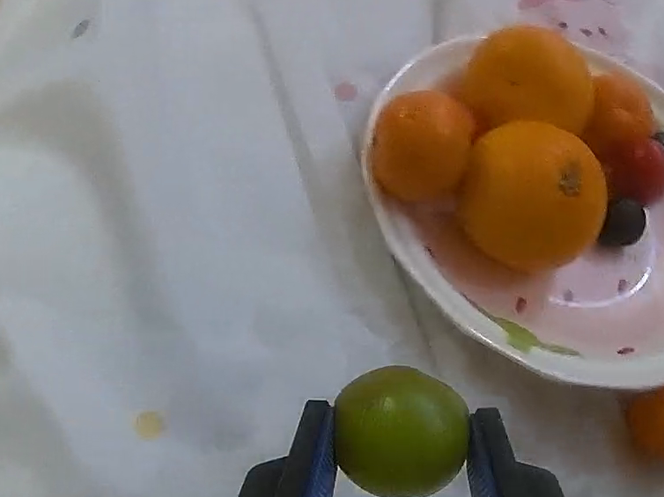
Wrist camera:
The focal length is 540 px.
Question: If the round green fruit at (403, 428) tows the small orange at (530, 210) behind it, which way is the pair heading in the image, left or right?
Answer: left

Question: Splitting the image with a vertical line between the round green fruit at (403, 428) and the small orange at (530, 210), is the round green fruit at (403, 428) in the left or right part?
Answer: left

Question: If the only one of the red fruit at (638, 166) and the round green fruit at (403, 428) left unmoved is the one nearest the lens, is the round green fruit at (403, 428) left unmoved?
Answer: yes

